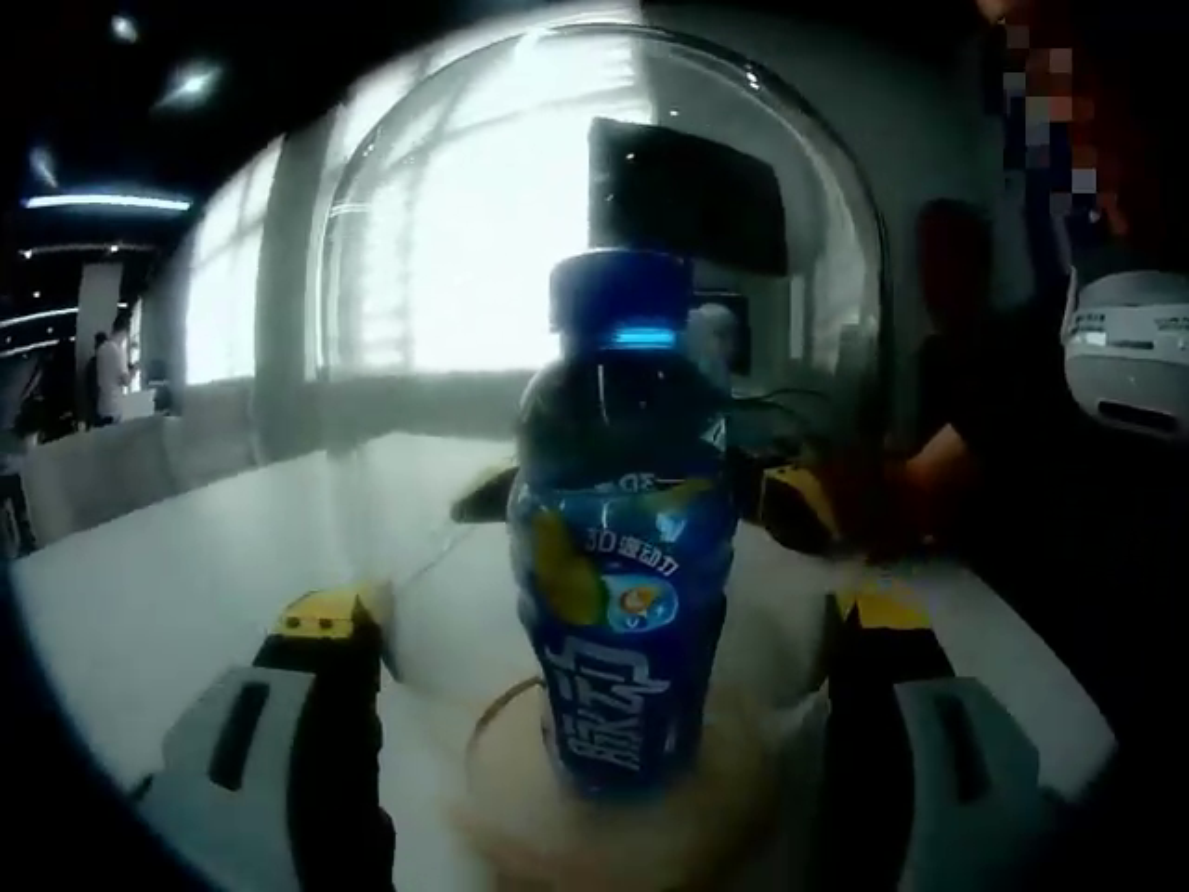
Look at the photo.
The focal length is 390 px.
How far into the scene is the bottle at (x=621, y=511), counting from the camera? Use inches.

3.5 inches or so.

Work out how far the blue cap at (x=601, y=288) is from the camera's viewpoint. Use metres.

Around 0.093 metres.

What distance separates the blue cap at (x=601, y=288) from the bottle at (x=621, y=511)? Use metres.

Straight line: 0.054 metres.

